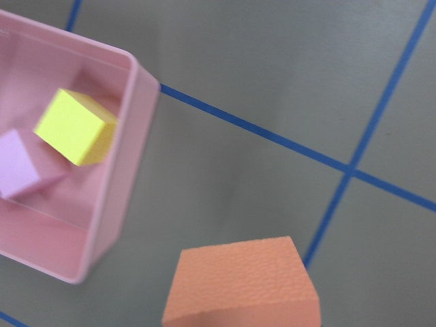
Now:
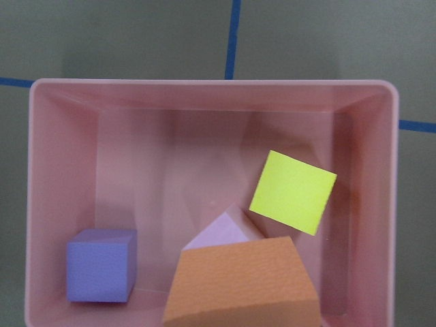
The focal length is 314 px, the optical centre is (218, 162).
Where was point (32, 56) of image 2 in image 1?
out of view
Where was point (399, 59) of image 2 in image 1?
[167, 45]
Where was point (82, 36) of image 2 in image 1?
out of view
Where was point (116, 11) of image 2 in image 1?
out of view
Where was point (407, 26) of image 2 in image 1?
[182, 20]
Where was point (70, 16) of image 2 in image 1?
out of view
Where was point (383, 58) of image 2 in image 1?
[157, 40]
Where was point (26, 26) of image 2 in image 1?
out of view
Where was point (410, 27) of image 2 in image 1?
[184, 22]
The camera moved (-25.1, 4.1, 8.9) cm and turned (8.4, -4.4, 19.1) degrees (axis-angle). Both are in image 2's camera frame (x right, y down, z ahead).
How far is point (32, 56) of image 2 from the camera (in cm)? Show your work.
Match in image 1: out of view, so can't triangulate
Depth by eye ≈ 40.1 cm
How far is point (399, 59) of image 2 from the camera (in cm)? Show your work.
Match in image 1: (167, 45)
Lens distortion: small
Corrected for the turn = (167, 45) rotated by (-8.4, 4.4, -19.1) degrees = (166, 113)
Parallax in x = 166 - 399 = -233 px
Pixels from centre = 166 - 218 = -52 px
Depth = (focal length * move right - pixels from centre * move ahead) / parallax = (314 * (-25.1) - (-52) * 8.9) / (-233) = (-7881.4 - (-462.8)) / (-233) = -7418.6 / (-233) = 31.8 cm
